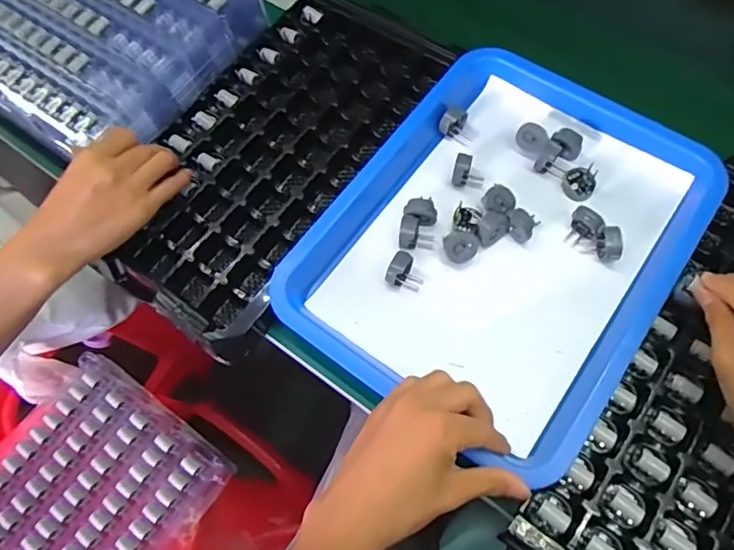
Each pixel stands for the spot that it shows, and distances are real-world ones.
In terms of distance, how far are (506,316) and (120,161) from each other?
1.087 ft

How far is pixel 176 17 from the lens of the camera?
52.8 cm

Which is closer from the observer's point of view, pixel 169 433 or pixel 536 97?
pixel 536 97

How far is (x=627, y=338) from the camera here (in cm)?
39.5

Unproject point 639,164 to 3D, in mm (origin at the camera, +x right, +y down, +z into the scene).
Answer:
(248, -100, 474)

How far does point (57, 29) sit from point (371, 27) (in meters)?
0.301

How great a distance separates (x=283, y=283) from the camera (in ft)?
1.415

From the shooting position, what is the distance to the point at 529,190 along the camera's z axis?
1.562 ft

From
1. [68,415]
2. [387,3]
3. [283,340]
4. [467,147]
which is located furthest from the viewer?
[387,3]

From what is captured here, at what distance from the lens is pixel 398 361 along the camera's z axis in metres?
0.430

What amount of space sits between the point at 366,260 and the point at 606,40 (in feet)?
1.407

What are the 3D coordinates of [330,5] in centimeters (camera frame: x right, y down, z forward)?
(-3.6, -27.8, 55.4)

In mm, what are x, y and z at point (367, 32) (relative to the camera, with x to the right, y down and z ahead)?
(1, -246, 542)

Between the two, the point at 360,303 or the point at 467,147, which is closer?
the point at 360,303

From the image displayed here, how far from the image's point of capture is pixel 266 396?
92.8 cm

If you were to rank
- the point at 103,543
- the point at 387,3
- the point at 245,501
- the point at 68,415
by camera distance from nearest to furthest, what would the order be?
the point at 103,543
the point at 68,415
the point at 245,501
the point at 387,3

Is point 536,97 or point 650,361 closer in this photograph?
point 650,361

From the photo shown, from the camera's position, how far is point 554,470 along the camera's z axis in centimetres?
36.4

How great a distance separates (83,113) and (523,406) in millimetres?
450

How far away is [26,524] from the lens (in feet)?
2.001

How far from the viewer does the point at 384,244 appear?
464 mm

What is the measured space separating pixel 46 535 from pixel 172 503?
0.139 meters

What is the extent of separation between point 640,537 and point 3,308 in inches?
18.18
